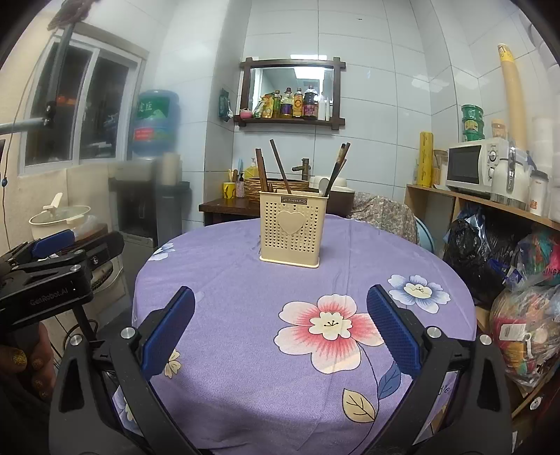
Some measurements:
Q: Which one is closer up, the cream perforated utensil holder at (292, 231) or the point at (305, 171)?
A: the cream perforated utensil holder at (292, 231)
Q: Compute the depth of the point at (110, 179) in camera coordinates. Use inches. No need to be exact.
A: 37 in
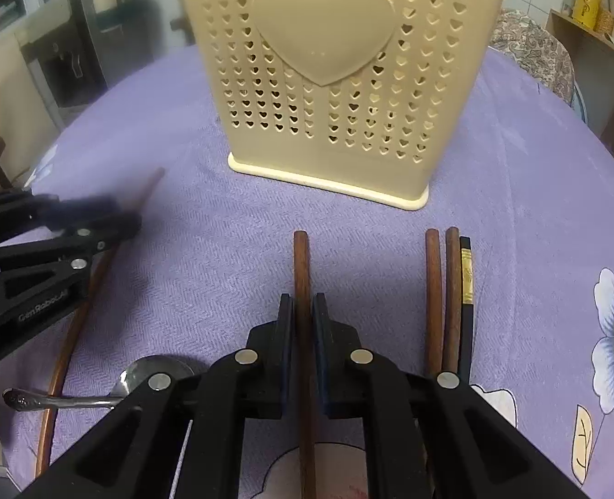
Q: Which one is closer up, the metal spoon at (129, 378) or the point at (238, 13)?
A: the point at (238, 13)
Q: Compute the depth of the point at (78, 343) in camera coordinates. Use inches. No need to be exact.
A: 5 in
